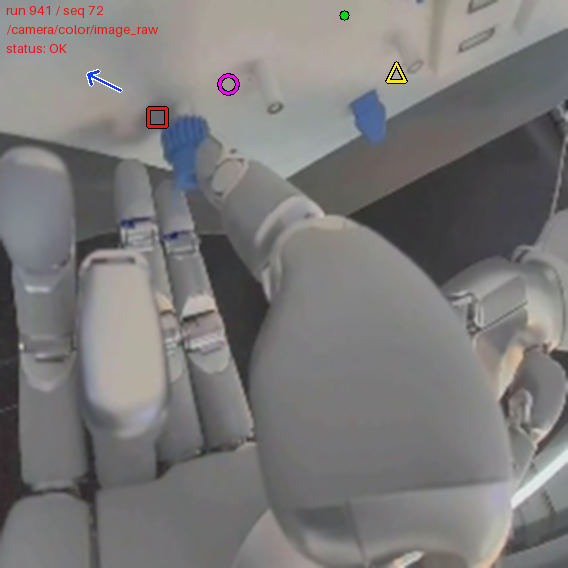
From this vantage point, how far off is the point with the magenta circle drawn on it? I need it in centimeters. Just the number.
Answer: 13.0
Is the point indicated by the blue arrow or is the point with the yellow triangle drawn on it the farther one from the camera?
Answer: point with the yellow triangle drawn on it
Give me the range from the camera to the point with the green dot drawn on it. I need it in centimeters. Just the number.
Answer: 11.4
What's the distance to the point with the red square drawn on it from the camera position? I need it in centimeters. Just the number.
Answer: 13.0
